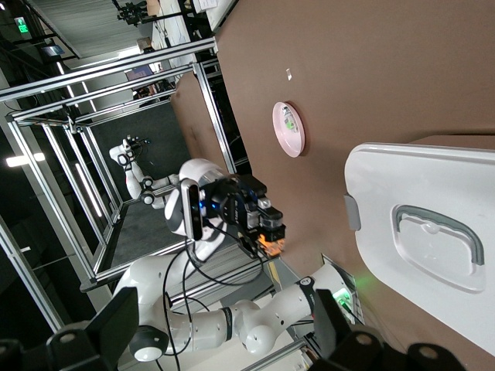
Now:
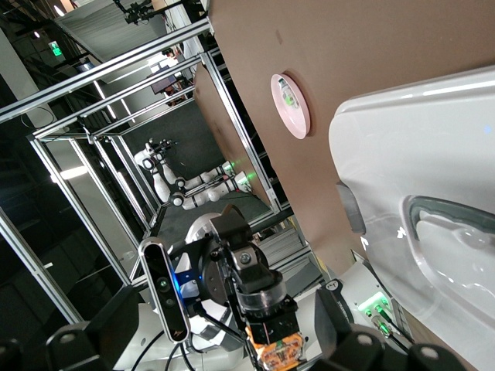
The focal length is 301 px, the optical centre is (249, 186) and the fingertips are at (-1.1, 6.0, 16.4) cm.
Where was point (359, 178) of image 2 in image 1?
[364, 192]
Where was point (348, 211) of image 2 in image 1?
[350, 214]
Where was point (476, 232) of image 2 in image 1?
[433, 225]
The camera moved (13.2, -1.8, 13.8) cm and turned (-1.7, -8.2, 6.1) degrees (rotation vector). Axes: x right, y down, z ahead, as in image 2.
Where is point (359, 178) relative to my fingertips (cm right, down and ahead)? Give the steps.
Same point in image 1: (364, 192)
Lens distortion: small
Without the rotation = (364, 192) rotated by (1.7, 8.2, -6.1) degrees = (416, 168)
Shift in x = 416 - 359 = 57 px
Pixels from centre = 416 - 249 = 167 px
Depth = (focal length · move right - pixels from centre · move ahead) / shift = (301 · 13.2 - 167 · 13.8) / 57 = (3973.2 - 2304.6) / 57 = 1668.6 / 57 = 29.3 cm
Right of the camera = (x - centre x) · depth / focal length = (359 - 249) · 29.3 / 301 = 10.7 cm
Down from the camera = (y - centre y) · depth / focal length = (178 - 186) · 29.3 / 301 = -0.8 cm
Offset = (right, down, depth) - fingertips = (10.7, -0.8, 29.3) - (-1.1, 6.0, 16.4) = (11.8, -6.8, 12.9) cm
Between the fingers? no
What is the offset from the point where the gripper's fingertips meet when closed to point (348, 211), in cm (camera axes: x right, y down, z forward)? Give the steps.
Same point in image 1: (350, 214)
Lens distortion: small
Without the rotation = (350, 214) rotated by (1.7, 8.2, -6.1) degrees = (403, 193)
Shift in x = 403 - 348 = 55 px
Pixels from centre = 403 - 249 = 154 px
Depth = (focal length · move right - pixels from centre · move ahead) / shift = (301 · 13.2 - 154 · 13.8) / 55 = (3973.2 - 2125.2) / 55 = 1848 / 55 = 33.6 cm
Right of the camera = (x - centre x) · depth / focal length = (348 - 249) · 33.6 / 301 = 11.1 cm
Down from the camera = (y - centre y) · depth / focal length = (211 - 186) · 33.6 / 301 = 2.8 cm
Offset = (right, down, depth) - fingertips = (11.1, 2.8, 33.6) - (-1.1, 6.0, 16.4) = (12.2, -3.2, 17.2) cm
Between the fingers? no
